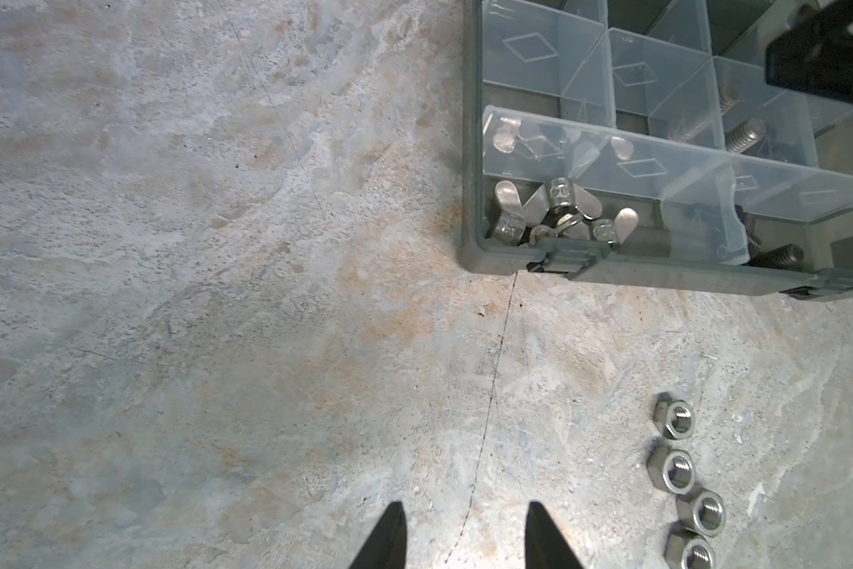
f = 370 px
[request] Which way should the gripper move sideways to back away from the gripped nut located at x=700, y=507, right or left, from the camera's view?
[reply] left
[request] A hand reaching in from which edge of the photo is less likely to knock the silver nut located at x=690, y=553, left or right?
[reply] left
[request] Does moving the gripped nut located at x=700, y=507 to the image centre require increasing its x-coordinate?
[reply] no
